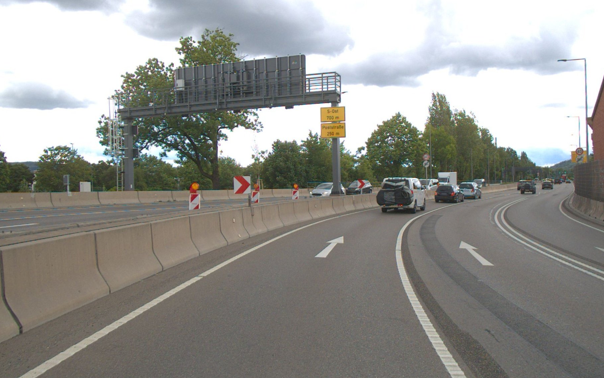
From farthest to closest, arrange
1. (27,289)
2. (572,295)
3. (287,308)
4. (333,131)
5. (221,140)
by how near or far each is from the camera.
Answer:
(221,140)
(333,131)
(572,295)
(287,308)
(27,289)

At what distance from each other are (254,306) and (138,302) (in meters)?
1.50

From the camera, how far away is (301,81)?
3183 cm

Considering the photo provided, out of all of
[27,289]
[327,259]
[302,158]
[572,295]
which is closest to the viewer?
[27,289]

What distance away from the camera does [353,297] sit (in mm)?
7468

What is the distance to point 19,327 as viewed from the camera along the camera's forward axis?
208 inches

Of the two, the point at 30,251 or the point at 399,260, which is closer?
the point at 30,251

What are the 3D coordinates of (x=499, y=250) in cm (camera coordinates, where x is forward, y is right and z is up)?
(1361, 504, -149)

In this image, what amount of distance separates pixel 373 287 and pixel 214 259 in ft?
12.6

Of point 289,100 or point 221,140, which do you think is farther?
point 221,140

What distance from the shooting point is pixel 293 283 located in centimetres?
855

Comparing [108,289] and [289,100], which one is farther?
[289,100]

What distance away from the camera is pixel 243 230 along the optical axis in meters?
15.1

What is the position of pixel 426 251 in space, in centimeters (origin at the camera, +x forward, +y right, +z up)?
(1312, 306, -146)

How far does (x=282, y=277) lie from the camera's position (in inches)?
360

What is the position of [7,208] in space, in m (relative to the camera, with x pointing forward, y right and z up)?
(25.23, -13.66, -0.86)

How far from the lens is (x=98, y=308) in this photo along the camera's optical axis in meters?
6.66

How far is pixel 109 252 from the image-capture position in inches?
302

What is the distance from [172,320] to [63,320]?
1171 mm

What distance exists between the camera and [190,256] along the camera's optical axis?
35.1 feet

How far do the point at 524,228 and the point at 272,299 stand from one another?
15639mm

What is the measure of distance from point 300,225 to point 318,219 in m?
3.70

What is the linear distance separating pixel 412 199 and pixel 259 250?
54.8 feet
